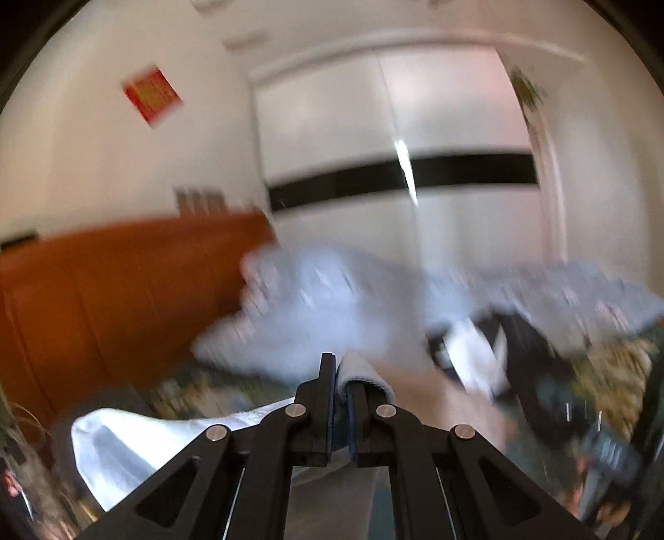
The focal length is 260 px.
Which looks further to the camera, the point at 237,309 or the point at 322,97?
the point at 322,97

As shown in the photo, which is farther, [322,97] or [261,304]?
[322,97]

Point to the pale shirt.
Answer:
(361,374)

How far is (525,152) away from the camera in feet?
4.080

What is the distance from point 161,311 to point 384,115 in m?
1.805

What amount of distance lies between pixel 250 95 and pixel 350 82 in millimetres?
848

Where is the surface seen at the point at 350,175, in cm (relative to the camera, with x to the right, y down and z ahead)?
(10.1, -81.8, 168.2)

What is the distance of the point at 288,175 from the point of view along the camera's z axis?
1811 mm

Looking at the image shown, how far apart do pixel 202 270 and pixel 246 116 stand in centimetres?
140.2

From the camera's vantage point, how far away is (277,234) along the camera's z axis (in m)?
1.961

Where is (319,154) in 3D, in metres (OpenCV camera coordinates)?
(-0.124, -1.012, 1.698)

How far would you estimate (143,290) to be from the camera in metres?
0.726

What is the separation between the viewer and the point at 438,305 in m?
1.043

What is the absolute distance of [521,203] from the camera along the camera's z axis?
1.378 m

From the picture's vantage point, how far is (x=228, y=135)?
141.1 cm

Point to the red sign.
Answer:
[152, 96]

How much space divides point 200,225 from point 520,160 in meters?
2.074

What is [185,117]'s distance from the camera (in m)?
1.025

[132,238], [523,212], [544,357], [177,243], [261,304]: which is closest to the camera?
[544,357]
